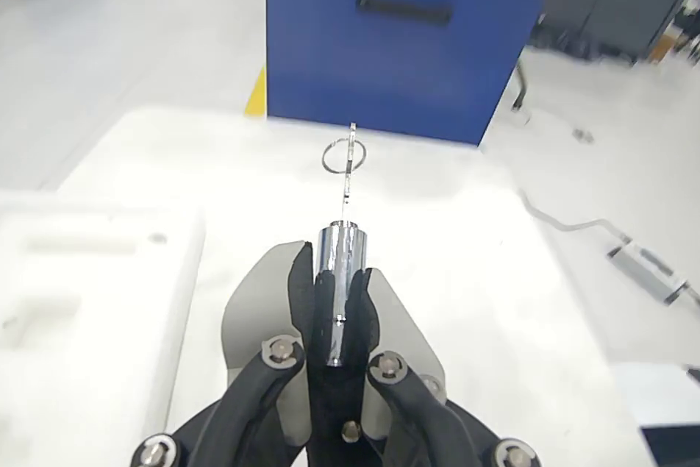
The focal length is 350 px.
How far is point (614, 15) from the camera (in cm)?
338.1
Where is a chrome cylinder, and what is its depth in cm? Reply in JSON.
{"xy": [342, 244], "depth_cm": 12.6}
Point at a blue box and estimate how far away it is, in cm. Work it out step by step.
Pixel: (384, 34)
Edges: (267, 15), (520, 51)
Apparent size = √((520 − 267)² + (51 − 15)²) = 256 px
Real size ≈ 40.0 cm
Distance = focal length × real size / apparent size = 350 × 40.0 / 256 = 54.7 cm
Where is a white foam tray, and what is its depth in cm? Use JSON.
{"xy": [34, 349], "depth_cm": 24.3}
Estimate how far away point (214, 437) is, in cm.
7.0
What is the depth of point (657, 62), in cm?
396.1
